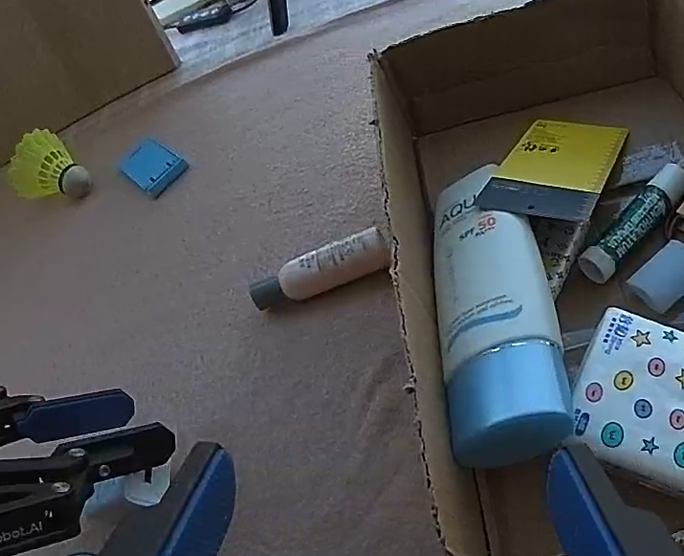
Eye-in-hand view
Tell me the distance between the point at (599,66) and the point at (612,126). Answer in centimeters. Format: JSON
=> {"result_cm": 4.0}
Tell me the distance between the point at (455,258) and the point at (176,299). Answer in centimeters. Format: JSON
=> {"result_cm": 17.9}
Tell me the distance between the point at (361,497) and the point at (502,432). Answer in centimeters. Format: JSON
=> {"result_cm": 8.1}
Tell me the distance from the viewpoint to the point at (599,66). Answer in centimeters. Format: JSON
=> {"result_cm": 29.3}
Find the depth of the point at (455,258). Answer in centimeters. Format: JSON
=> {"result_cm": 23.1}
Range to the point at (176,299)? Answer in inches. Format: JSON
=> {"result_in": 13.3}
